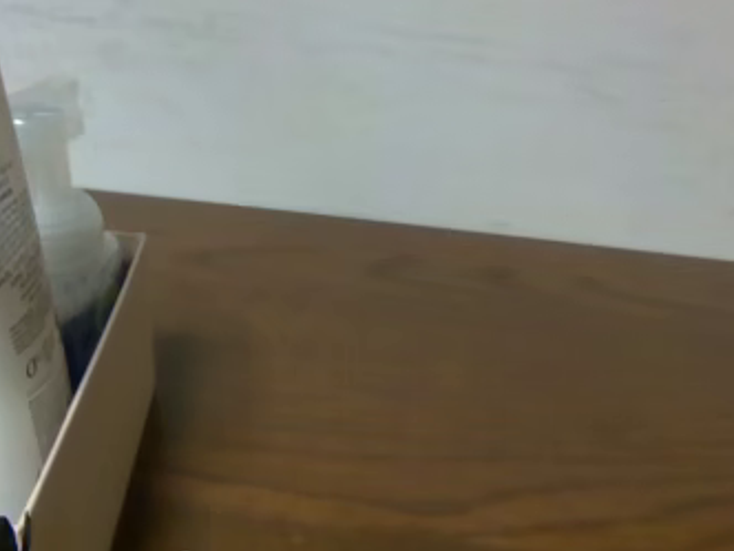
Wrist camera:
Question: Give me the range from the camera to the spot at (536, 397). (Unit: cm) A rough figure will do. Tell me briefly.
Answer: The camera is separated from the spot at (536, 397) by 42 cm.

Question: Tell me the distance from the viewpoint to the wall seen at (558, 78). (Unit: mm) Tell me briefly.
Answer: The wall seen at (558, 78) lies at roughly 566 mm from the camera.

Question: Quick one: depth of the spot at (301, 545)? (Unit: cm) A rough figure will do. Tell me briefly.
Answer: From the viewpoint of this photo, the spot at (301, 545) is 31 cm away.

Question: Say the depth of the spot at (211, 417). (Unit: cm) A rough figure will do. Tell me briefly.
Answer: The distance from the camera to the spot at (211, 417) is 38 cm.

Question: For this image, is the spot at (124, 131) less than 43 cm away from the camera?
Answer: No.

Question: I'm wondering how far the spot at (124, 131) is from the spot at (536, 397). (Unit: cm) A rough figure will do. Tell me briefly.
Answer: Straight-line distance, the spot at (536, 397) to the spot at (124, 131): 40 cm.

